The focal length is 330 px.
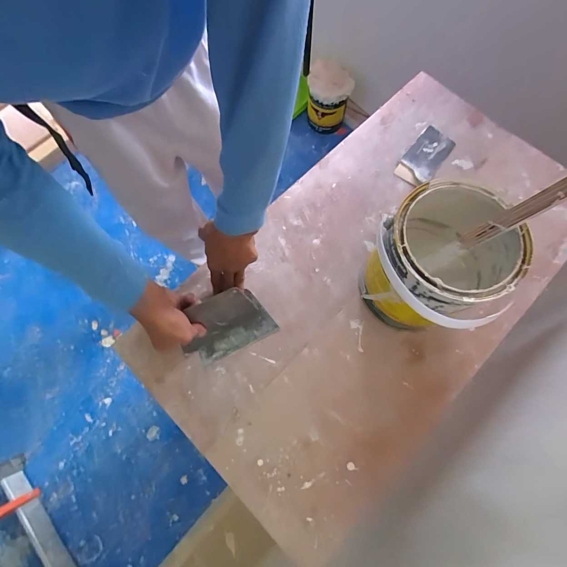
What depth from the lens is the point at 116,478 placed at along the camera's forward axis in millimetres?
1094

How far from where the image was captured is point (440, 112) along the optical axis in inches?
28.55

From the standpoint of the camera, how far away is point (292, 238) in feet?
2.04

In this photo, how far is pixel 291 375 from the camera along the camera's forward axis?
55.0cm

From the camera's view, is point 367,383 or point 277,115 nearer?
point 277,115

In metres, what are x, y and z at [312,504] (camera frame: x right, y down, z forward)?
(0.044, 0.335, 0.494)

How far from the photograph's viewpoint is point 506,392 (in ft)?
2.81

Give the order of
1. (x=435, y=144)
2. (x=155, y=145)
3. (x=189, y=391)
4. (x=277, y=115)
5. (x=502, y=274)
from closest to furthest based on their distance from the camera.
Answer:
1. (x=277, y=115)
2. (x=502, y=274)
3. (x=189, y=391)
4. (x=155, y=145)
5. (x=435, y=144)

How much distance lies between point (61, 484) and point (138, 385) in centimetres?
38.6

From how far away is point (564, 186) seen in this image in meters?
0.35

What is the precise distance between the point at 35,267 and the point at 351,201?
131.4 centimetres

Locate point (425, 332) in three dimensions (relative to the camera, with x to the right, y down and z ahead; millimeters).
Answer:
(244, 84, 559)

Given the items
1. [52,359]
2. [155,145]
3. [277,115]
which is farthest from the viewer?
[52,359]

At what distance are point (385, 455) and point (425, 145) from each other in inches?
23.53

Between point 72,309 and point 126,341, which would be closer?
point 126,341

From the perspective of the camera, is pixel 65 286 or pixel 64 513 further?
pixel 65 286

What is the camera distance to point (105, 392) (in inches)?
46.07

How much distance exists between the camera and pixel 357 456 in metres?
0.51

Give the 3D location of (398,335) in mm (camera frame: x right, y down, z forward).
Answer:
(201, 91, 568)

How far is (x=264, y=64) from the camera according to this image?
0.28 m

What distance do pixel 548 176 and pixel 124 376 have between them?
1347 mm

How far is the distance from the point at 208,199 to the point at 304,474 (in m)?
1.24

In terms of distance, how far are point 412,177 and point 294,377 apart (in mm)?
454
